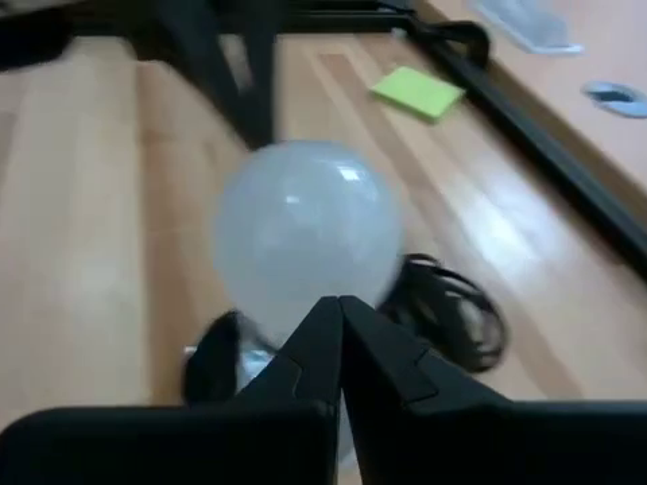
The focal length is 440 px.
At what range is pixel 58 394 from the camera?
21.1 centimetres

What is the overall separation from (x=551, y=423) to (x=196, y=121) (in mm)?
382

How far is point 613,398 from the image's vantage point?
0.25m

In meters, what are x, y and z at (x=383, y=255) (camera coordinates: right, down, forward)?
(0.019, 0.004, 0.145)

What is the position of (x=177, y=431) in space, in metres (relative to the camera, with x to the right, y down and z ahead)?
(-0.012, 0.015, 0.035)

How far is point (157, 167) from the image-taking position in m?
0.33

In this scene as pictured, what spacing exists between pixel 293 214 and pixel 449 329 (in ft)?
0.49

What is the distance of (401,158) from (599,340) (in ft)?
0.65

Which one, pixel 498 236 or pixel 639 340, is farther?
pixel 498 236

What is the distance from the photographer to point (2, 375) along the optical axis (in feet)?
0.70

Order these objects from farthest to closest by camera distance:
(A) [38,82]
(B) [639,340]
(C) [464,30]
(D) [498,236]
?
(C) [464,30], (A) [38,82], (D) [498,236], (B) [639,340]

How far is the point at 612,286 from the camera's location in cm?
31.2

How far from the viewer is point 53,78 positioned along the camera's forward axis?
1.288 feet

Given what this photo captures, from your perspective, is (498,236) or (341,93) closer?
(498,236)

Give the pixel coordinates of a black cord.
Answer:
(452, 309)

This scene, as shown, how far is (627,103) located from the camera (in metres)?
0.49

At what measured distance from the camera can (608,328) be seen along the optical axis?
28.7cm

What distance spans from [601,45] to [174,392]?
680mm
